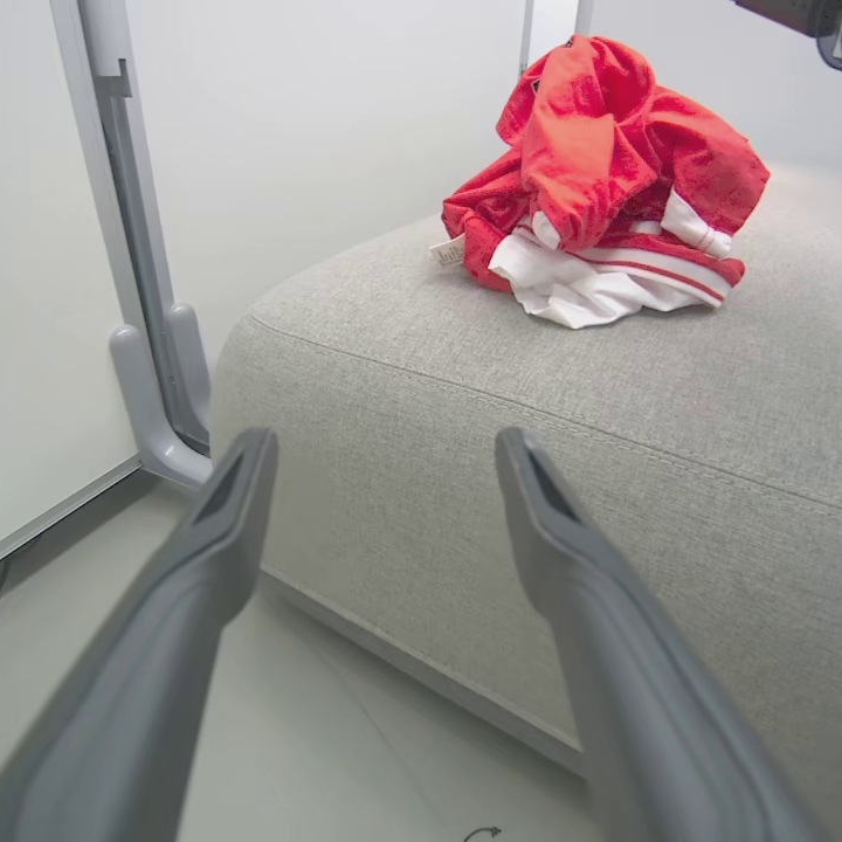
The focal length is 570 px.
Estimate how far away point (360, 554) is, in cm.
40.4
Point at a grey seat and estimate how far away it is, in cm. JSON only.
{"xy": [709, 411], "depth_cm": 29.1}
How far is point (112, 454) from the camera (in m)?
0.658
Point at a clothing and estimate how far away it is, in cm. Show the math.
Position in the image: (614, 174)
Edge pixels: (545, 319), (681, 94)
Size in the image = √((681 − 545)² + (319 − 94)²) = 263 px
Actual size ≈ 16.3 cm
Distance = focal length × actual size ÷ size in the image = 570 × 16.3 ÷ 263 = 35.3 cm
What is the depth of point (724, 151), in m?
0.329
